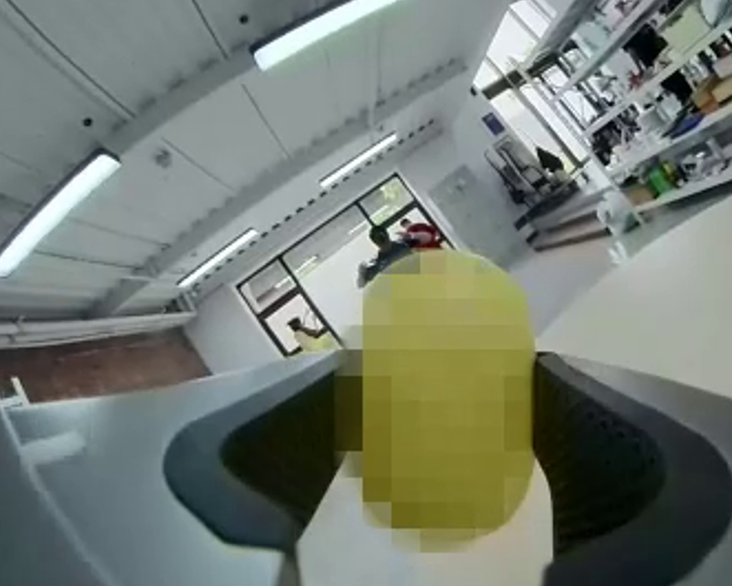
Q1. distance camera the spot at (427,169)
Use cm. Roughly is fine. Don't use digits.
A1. four hundred fifty-five centimetres

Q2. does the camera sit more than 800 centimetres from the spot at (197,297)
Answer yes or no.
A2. no

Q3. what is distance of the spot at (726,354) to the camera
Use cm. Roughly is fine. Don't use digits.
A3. twenty-nine centimetres

